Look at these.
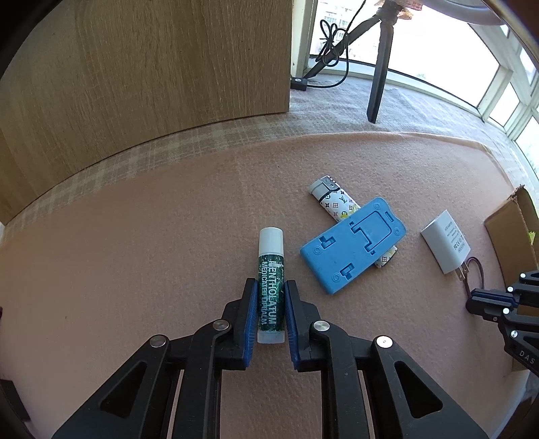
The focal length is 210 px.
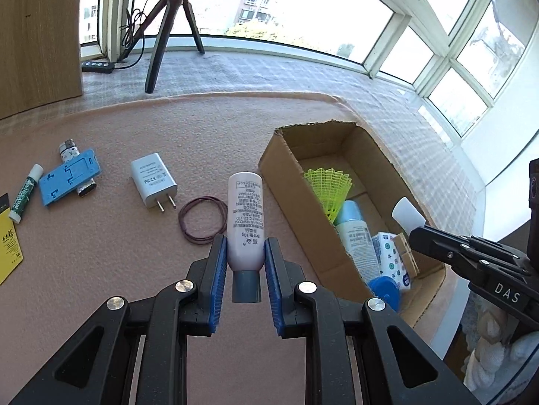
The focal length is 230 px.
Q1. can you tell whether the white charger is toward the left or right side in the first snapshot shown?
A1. right

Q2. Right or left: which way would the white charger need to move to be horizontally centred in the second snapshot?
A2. right

